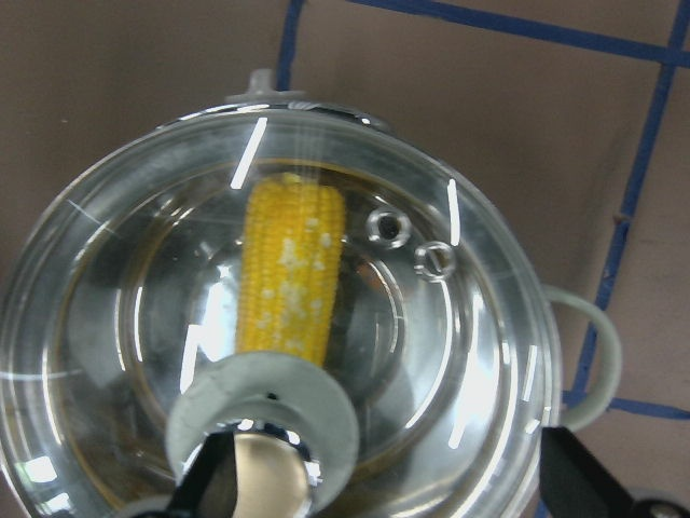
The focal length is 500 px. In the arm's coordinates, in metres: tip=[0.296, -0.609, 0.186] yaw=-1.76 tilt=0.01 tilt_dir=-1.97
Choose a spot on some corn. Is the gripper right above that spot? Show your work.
Corn: at (295, 215)
Where the gripper would land: (365, 328)
Error right in the image ≈ -0.035 m
Error up in the image ≈ 0.070 m
Image right, in the arm's axes = (cos(yaw), sin(yaw)) = (cos(-1.76), sin(-1.76)) = (-0.188, -0.982)
Image up, in the arm's axes = (-sin(yaw), cos(yaw)) = (0.982, -0.188)
Move = error right × image right + error up × image up = -0.035 × (-0.188, -0.982) + 0.070 × (0.982, -0.188) = (0.075, 0.021) m
Goal = tip + move = (0.296, -0.609) + (0.075, 0.021) = (0.371, -0.588) m
Distance to move = √(0.075² + 0.021²) = 0.078 m
Lined up (within 0.02 m)? 0.078 ≥ 0.02, so no
